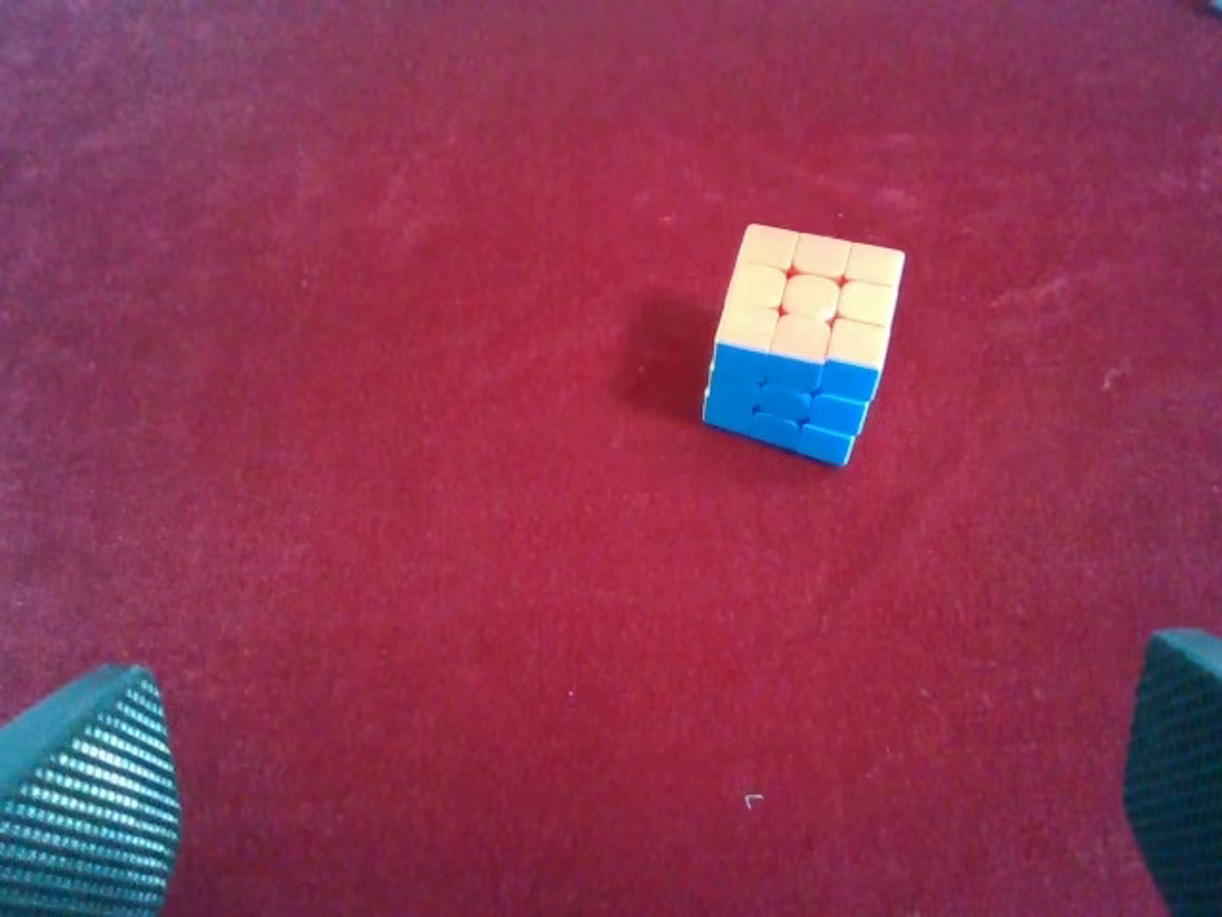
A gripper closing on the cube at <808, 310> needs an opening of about 56 mm.
